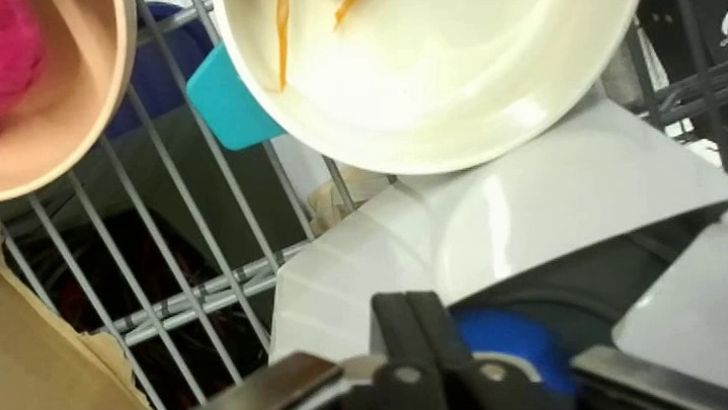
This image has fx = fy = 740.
| the spot at pixel (259, 330)–the spot at pixel (467, 378) distance (centimetres) | 20.3 |
| the spot at pixel (33, 13)–the spot at pixel (710, 403) distance (centimetres) | 21.8 |
| the spot at pixel (301, 207)–the spot at pixel (225, 377) distance (centimetres) | 8.9 |
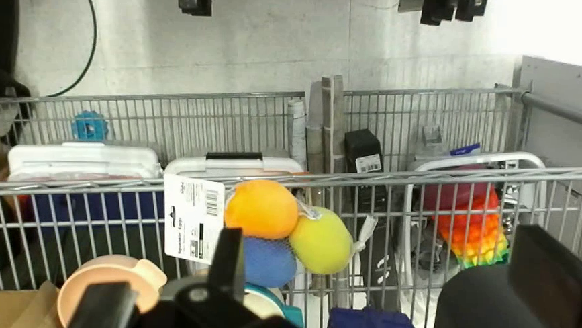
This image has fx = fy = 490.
| the orange squeaker egg at (262, 208)–the spot at pixel (244, 2) distance (centimetres) | 78.9 |
| the spot at pixel (111, 98)–the spot at pixel (457, 53) distance (centimetres) | 85.3 |
| the spot at pixel (29, 25)–the spot at pixel (14, 34) distance (centimetres) | 10.3 |
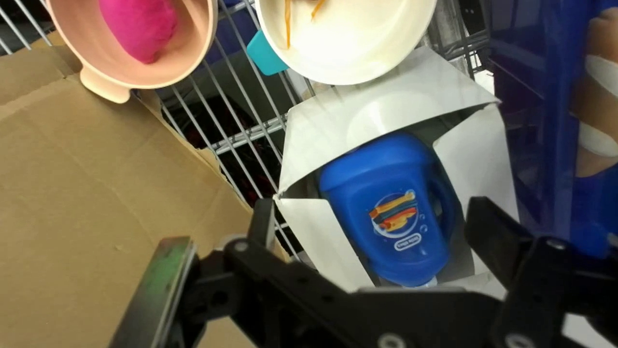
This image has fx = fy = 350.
| the plushie at (140, 28)–the peach bowl at (190, 53) distance (centimetres) | 4.3 |
| the blue bottle at (386, 208)–the spot at pixel (595, 46) distance (centimetres) | 20.5 |
| the spot at pixel (123, 17)–the spot at pixel (546, 87) distance (centimetres) | 28.1 |
